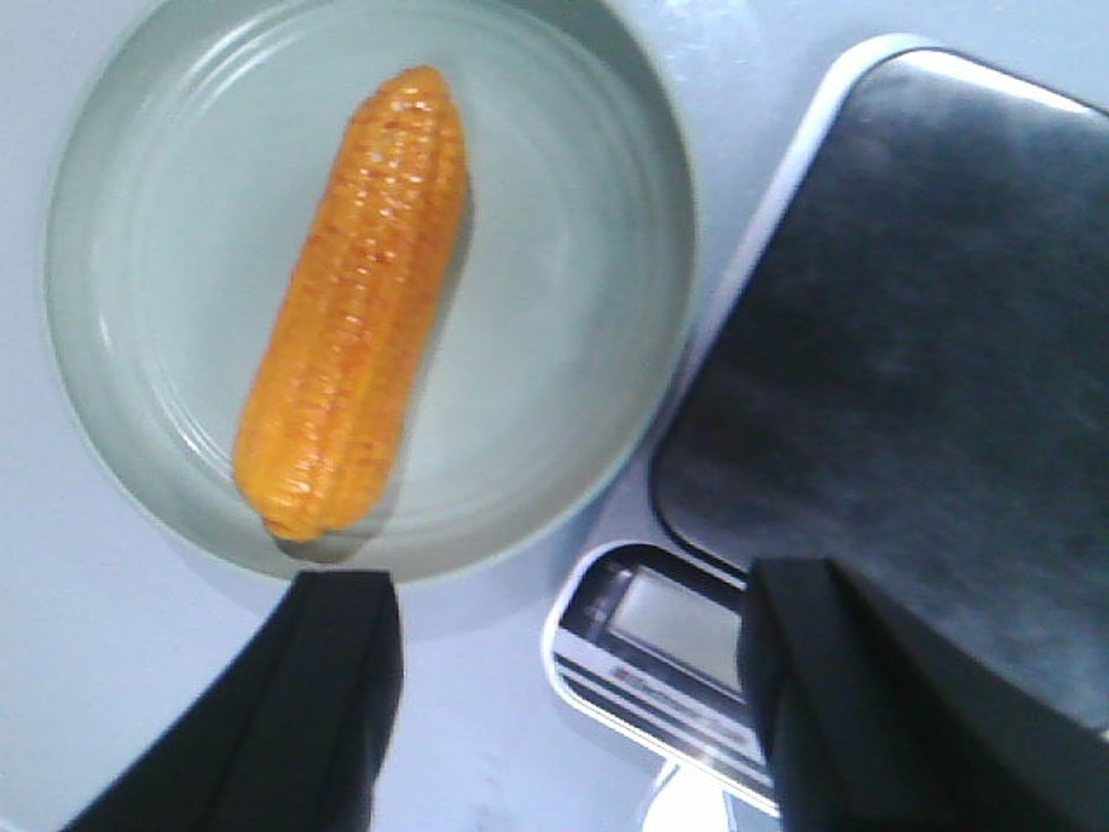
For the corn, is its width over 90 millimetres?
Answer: no
